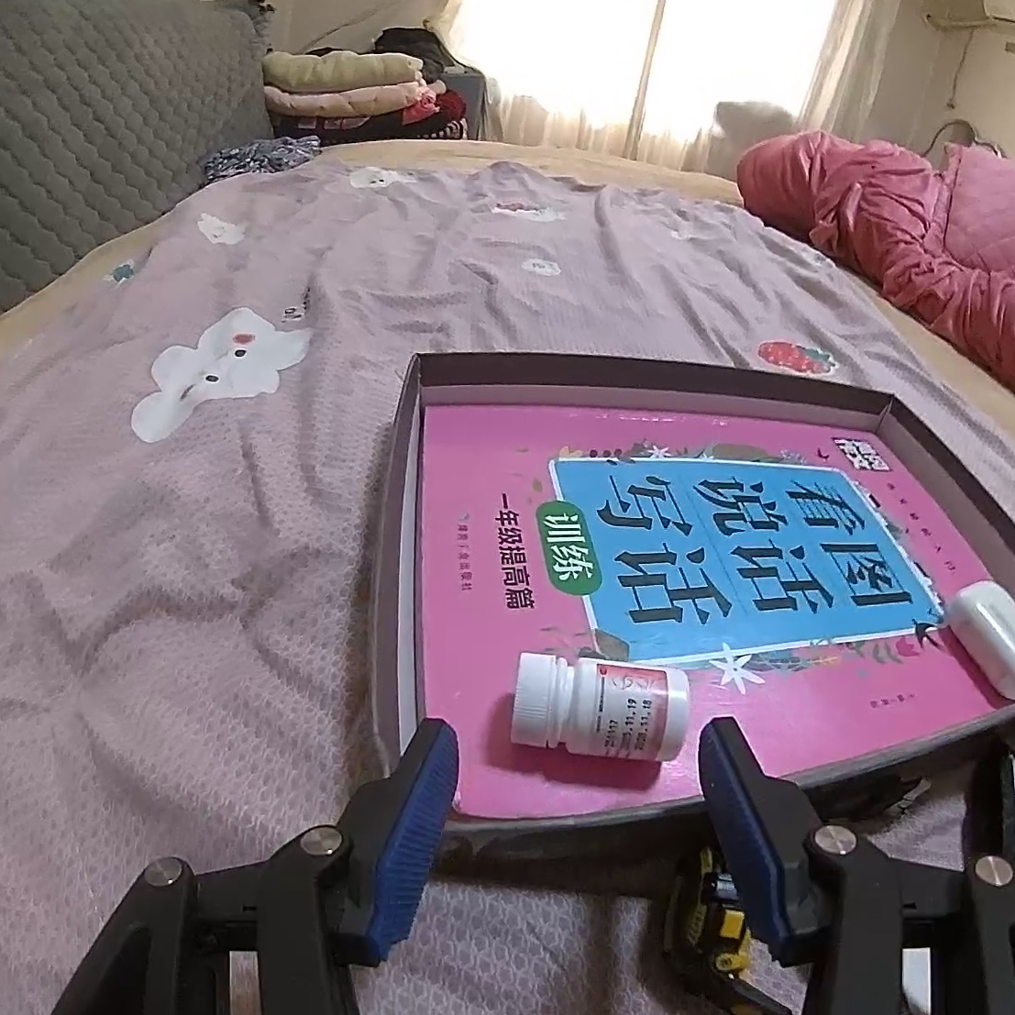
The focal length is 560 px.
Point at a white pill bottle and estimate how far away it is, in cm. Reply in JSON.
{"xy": [601, 708], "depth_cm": 14.0}
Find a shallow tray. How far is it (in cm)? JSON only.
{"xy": [833, 686], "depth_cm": 18.7}
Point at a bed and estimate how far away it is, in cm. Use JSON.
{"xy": [131, 587], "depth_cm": 16.5}
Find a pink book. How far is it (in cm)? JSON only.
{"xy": [681, 541], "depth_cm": 22.7}
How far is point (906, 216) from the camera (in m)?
0.666
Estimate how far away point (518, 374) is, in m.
0.271
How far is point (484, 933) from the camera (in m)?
0.117
